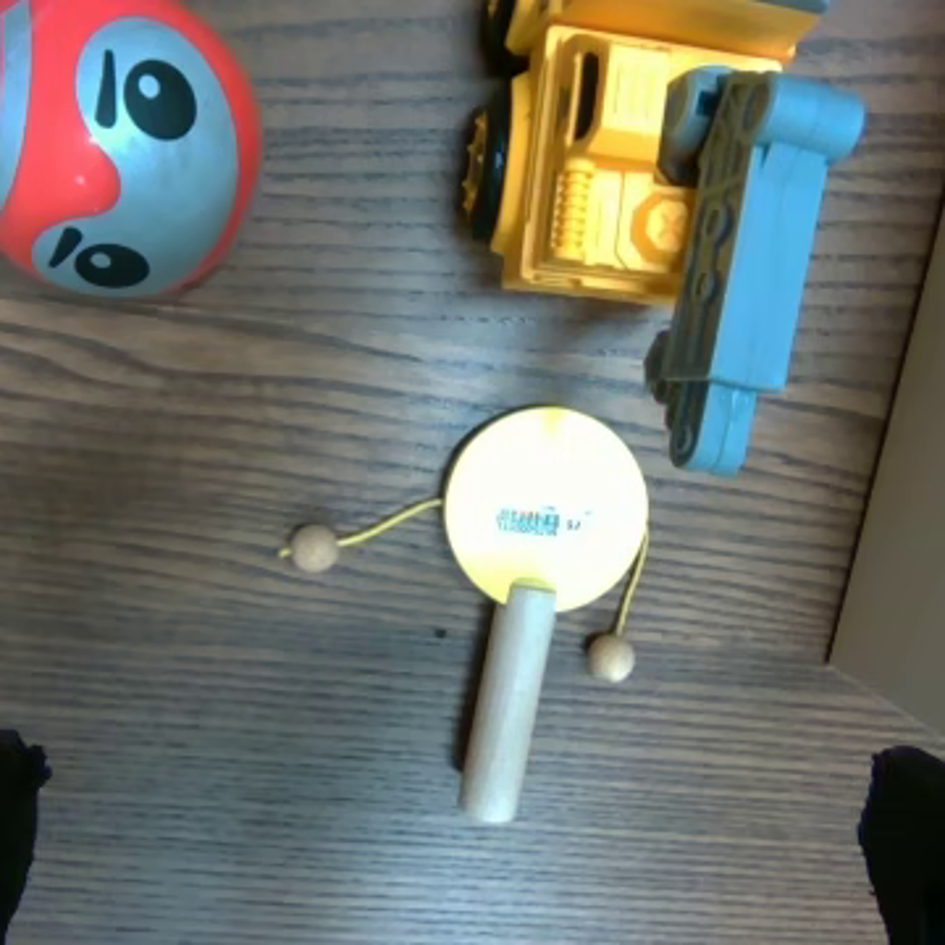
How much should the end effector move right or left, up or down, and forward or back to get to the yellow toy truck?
Right: 22 millimetres, up: 48 millimetres and forward: 88 millimetres.
